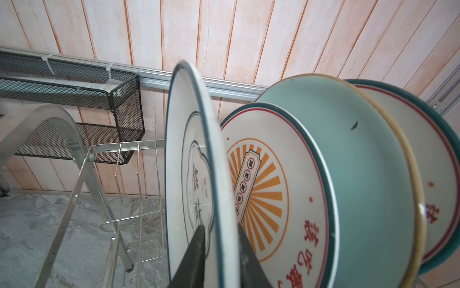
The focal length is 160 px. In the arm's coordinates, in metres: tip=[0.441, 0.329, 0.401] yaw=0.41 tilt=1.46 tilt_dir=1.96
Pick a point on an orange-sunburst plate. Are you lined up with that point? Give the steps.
Orange-sunburst plate: pixel (273, 179)
Where the gripper would land, going straight down: (216, 233)
Offset right in the image ≈ 0.051 m
Offset up in the image ≈ 0.049 m
Image right, in the arm's axes = (cos(yaw), sin(yaw)) = (cos(0.41), sin(0.41)) = (0.917, 0.399)
Image up, in the arm's axes = (-sin(yaw), cos(yaw)) = (-0.399, 0.917)
Move = offset right · image right + offset up · image up = 0.051 · (0.917, 0.399) + 0.049 · (-0.399, 0.917) = (0.027, 0.065) m
Goal = tip + move = (0.441, 0.329) + (0.027, 0.065) = (0.468, 0.394) m
Length of the move = √(0.027² + 0.065²) = 0.070 m
Lined up (within 0.02 m)? 0.070 ≥ 0.02, so no
